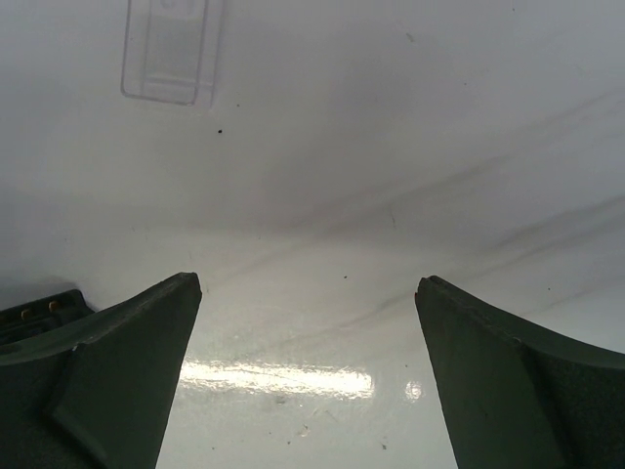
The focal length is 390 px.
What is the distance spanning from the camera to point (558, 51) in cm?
19.1

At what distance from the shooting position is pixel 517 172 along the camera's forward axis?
0.198 metres

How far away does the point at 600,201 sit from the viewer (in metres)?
0.199

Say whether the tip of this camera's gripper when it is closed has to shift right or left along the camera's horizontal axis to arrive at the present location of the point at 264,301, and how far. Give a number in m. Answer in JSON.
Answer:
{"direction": "left", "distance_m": 0.022}

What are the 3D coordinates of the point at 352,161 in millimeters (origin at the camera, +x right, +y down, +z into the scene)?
(19, -39, 200)

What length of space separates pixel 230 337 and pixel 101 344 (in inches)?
5.40

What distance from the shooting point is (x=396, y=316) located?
0.210 m

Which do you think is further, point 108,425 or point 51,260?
point 51,260

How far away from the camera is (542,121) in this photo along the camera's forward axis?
0.640ft

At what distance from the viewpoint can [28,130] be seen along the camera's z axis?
202mm

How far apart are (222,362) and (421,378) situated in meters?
0.112

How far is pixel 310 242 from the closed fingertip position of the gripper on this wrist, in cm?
5.9

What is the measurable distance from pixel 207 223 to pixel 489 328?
154 mm

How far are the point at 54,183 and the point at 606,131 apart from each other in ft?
0.959

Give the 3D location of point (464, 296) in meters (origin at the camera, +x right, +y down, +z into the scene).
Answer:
(0.046, 0.018, 0.118)

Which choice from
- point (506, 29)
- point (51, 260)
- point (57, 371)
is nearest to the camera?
point (57, 371)

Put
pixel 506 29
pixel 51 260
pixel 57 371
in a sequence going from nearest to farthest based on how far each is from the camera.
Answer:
pixel 57 371 → pixel 506 29 → pixel 51 260

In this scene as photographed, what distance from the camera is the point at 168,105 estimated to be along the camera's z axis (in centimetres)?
19.8

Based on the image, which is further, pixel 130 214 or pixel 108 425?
pixel 130 214

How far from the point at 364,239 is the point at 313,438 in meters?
0.119

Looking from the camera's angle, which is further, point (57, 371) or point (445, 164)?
point (445, 164)

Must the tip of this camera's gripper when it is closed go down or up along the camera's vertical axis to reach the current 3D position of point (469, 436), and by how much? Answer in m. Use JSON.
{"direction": "down", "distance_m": 0.036}

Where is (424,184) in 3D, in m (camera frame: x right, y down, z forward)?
(0.057, -0.028, 0.200)

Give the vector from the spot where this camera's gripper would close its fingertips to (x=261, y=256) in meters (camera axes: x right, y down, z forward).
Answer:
(-0.023, -0.008, 0.058)

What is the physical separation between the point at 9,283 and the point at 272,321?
0.491 feet

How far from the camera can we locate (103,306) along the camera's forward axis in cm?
21.3

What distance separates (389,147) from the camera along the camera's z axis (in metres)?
0.198
